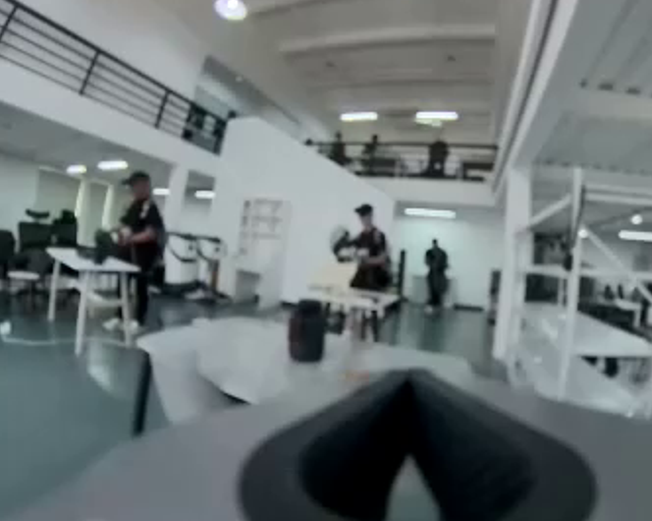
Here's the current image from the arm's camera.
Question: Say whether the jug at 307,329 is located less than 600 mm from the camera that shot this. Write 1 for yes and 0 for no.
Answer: 0

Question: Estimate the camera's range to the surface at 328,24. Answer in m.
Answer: 5.719 m.

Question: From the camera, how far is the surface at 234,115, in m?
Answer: 6.609 m.

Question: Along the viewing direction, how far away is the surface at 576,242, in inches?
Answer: 45.2 in.

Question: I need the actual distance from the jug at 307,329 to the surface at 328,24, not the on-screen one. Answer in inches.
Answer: 290.1 in.

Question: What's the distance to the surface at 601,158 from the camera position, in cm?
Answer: 259.3 cm.

